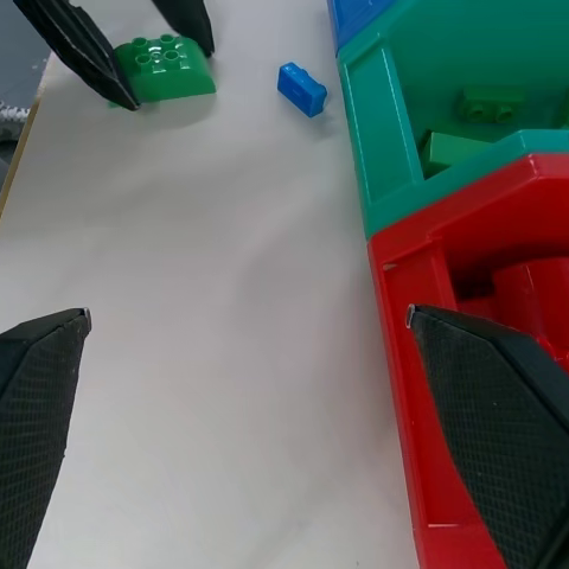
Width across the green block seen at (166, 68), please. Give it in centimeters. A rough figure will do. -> 5 centimeters
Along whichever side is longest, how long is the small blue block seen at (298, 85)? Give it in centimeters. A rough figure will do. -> 3 centimeters
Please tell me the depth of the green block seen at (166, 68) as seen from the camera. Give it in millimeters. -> 262 millimeters
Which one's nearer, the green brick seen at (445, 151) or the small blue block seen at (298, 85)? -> the green brick
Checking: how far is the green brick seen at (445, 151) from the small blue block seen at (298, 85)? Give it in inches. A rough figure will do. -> 4 inches
